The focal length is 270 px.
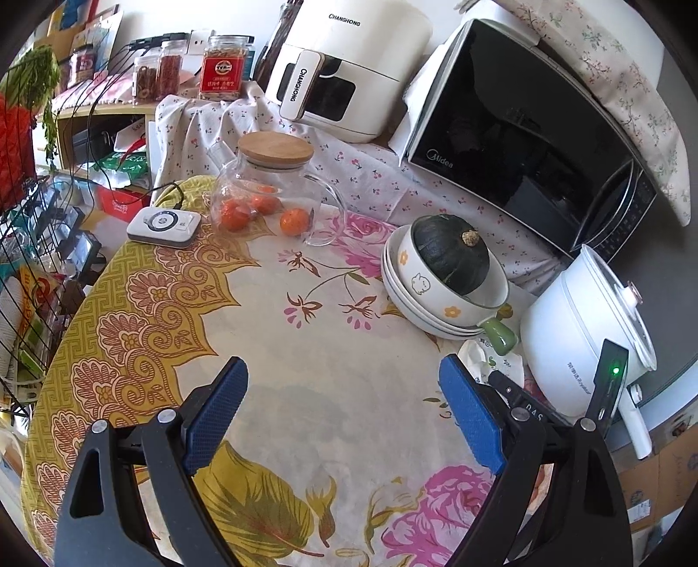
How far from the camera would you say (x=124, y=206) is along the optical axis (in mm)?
609

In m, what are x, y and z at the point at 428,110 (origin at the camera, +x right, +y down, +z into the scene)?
(0.109, -0.230, 0.278)

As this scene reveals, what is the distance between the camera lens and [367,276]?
0.346 metres

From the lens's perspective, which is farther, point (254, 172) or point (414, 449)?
point (254, 172)

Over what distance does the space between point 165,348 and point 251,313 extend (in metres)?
0.096

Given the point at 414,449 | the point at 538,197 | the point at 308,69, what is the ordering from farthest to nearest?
the point at 538,197, the point at 308,69, the point at 414,449

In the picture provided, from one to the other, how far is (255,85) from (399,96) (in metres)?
0.280

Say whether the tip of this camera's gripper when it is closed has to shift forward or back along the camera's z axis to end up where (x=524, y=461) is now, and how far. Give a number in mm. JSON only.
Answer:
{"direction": "back", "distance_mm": 82}

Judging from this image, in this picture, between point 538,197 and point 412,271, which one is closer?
point 412,271

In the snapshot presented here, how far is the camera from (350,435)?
8.32 inches

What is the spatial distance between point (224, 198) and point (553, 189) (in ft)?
1.512

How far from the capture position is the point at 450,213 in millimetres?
395

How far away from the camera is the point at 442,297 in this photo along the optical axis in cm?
26.4

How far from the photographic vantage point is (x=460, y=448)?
0.736 ft

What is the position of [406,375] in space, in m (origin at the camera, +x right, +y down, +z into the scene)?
(0.066, 0.091, 0.269)

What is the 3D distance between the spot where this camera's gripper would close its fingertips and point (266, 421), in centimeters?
12.0

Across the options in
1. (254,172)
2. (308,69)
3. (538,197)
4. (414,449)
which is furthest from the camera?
(538,197)

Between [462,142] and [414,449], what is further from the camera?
[462,142]

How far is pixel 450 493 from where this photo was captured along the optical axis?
18.8 centimetres

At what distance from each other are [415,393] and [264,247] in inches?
9.67

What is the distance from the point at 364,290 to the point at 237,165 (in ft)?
0.685

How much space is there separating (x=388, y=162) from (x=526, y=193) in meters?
0.224

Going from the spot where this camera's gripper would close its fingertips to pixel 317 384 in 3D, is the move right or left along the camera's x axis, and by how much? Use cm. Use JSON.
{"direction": "left", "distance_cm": 2.4}

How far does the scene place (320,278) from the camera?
1.055 ft

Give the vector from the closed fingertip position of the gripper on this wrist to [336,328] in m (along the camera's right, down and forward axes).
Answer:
(-0.008, 0.007, 0.152)

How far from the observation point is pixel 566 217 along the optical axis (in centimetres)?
32.2

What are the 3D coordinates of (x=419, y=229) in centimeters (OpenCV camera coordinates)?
(8.5, -6.6, 28.8)
